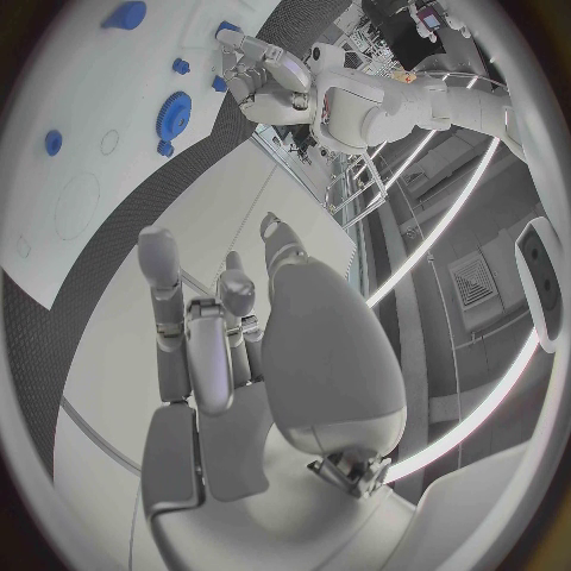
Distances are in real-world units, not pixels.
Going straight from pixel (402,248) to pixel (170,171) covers 2.83 m.
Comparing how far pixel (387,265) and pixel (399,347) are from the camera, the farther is pixel (387,265).
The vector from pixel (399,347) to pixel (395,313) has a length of 0.42 m.
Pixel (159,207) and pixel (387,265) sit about 2.82 m from each other.
